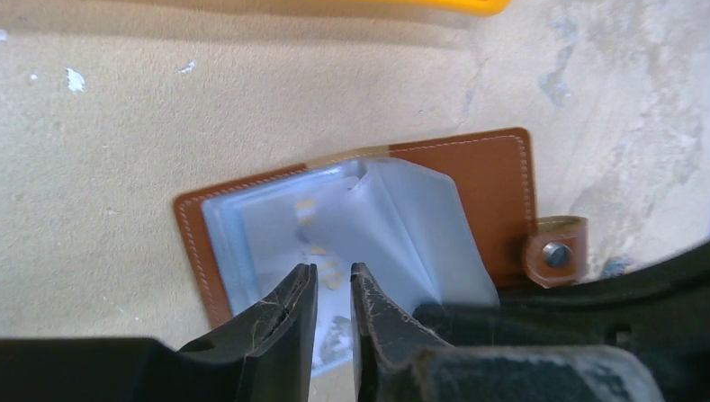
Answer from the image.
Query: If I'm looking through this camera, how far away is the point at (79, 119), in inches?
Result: around 5.2in
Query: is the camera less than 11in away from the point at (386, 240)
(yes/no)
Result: yes
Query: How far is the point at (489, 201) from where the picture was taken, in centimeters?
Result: around 16.5cm
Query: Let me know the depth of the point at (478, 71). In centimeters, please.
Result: around 22.5cm
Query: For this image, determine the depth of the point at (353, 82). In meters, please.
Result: around 0.184m
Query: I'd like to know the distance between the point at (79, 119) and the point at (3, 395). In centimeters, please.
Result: around 13.0cm
